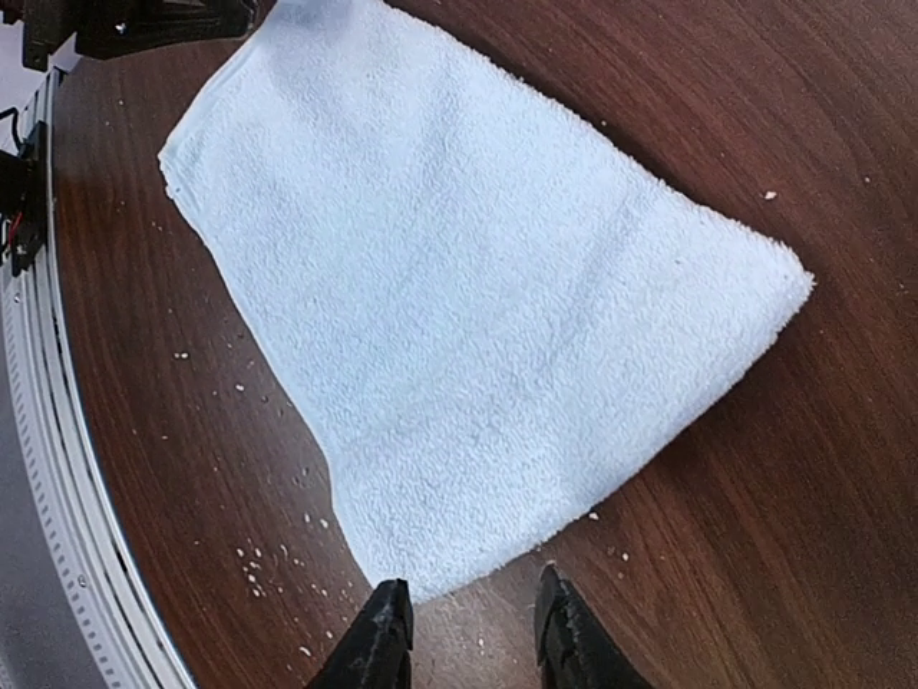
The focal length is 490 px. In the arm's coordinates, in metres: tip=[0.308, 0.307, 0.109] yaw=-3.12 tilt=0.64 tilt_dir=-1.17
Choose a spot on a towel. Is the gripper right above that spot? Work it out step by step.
Towel: pixel (492, 315)
Going straight down, the gripper lands at: (522, 541)
Offset right in the picture ≈ -0.011 m
Offset up in the picture ≈ 0.078 m
Picture right, in the arm's axes = (cos(yaw), sin(yaw)) = (cos(-3.12), sin(-3.12)) = (-1.000, -0.022)
Picture up, in the arm's axes = (-sin(yaw), cos(yaw)) = (0.022, -1.000)
Move = offset right * picture right + offset up * picture up = -0.011 * (-1.000, -0.022) + 0.078 * (0.022, -1.000) = (0.013, -0.078) m
Target = tip + move = (0.308, 0.307) + (0.013, -0.078) = (0.321, 0.229) m
Distance to move = sqrt(0.013^2 + (-0.078)^2) = 0.079 m
Lined up (within 0.02 m)? 0.079 >= 0.02, so no
